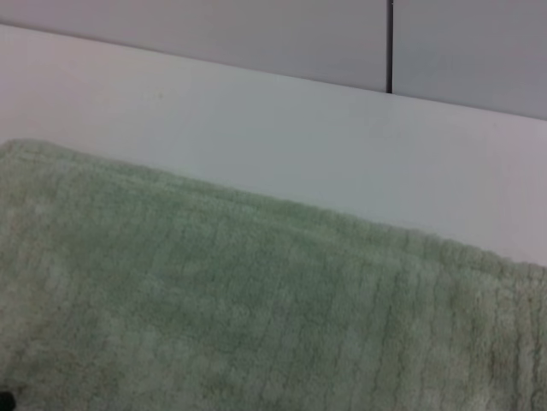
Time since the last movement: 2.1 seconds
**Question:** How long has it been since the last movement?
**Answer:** 2.1 seconds

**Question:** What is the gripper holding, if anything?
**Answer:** Nothing that can be seen.

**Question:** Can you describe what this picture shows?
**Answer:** A soft green ribbed cloth lies on a white surface, with pale grey panels separated by a dark gap behind it.

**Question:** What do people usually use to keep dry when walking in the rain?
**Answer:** An umbrella or a raincoat

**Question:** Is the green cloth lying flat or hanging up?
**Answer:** The green cloth is lying flat.

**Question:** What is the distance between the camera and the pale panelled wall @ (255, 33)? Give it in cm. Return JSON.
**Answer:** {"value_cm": 33.7}

